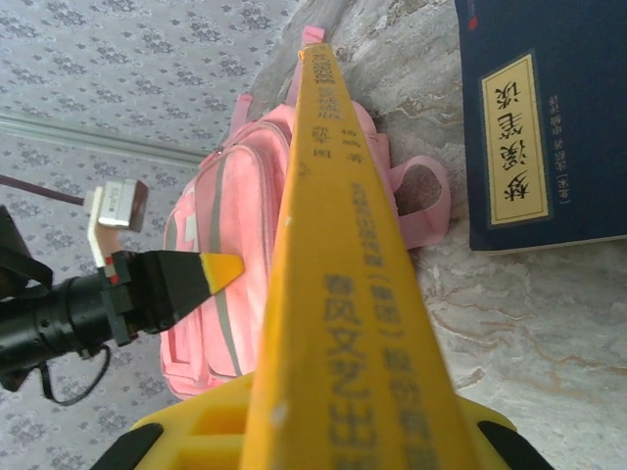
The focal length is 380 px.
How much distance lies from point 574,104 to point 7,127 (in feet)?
3.172

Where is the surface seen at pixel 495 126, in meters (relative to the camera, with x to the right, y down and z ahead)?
(0.105, -0.064, 0.222)

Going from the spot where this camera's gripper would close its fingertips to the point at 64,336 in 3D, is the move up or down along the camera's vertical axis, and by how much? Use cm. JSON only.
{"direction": "down", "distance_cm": 4.0}

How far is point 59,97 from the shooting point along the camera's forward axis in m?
0.738

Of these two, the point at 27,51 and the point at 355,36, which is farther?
the point at 27,51

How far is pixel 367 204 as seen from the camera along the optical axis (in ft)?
0.230

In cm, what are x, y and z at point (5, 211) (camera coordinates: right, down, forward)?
(-22.4, -1.8, 27.4)

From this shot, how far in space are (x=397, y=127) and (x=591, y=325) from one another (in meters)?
0.203

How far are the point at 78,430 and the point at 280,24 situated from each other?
0.783 metres

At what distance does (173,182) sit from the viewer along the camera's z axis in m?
0.917

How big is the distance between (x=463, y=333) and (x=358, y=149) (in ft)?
0.633

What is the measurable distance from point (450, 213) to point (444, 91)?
0.091 metres

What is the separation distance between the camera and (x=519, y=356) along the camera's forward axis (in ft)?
0.678

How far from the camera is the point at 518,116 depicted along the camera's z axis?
0.210 m

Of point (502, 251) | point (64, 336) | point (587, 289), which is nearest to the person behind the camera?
point (587, 289)

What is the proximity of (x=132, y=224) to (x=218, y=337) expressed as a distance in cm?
12.9

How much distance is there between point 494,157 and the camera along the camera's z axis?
0.723 feet

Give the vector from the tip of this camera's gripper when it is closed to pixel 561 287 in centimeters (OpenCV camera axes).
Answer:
(12.4, -0.9, 9.8)

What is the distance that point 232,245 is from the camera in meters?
0.346

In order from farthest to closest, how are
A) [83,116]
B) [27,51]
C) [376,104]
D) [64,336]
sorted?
[83,116]
[27,51]
[376,104]
[64,336]

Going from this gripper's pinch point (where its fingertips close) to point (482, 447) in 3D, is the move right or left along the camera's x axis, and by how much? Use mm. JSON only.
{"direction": "right", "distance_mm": 23}

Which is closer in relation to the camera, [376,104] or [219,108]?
[376,104]

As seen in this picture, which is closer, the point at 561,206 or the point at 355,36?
the point at 561,206

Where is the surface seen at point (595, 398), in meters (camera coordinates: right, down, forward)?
(0.129, 0.075, 0.174)

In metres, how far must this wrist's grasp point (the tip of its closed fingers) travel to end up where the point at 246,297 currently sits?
0.242

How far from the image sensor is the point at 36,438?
65.2 centimetres

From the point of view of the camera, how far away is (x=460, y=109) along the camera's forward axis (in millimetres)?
261
